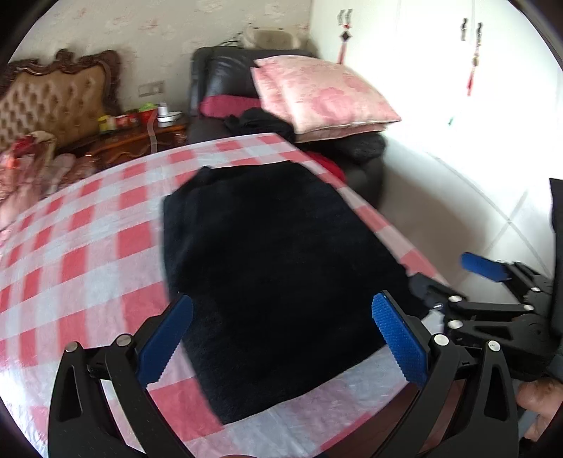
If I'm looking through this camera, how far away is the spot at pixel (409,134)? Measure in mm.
The camera is 788 mm from the spot at pixel (409,134).
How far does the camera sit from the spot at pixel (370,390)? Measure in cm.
Around 15.4 cm.
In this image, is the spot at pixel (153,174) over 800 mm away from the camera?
nope
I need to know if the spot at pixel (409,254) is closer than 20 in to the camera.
yep
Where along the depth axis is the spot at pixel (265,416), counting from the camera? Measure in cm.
Maybe 13.4 cm.
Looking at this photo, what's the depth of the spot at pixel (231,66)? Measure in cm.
About 85.6 cm.
